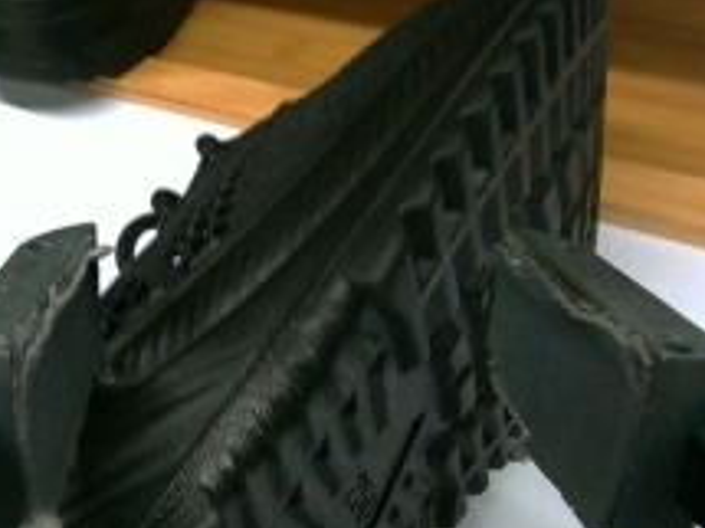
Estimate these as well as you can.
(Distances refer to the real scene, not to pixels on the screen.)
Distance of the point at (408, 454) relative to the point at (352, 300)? That's roughly 3.6cm.
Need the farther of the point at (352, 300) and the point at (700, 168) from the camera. The point at (700, 168) is deeper.
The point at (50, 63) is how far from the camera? Close to 25.6cm.
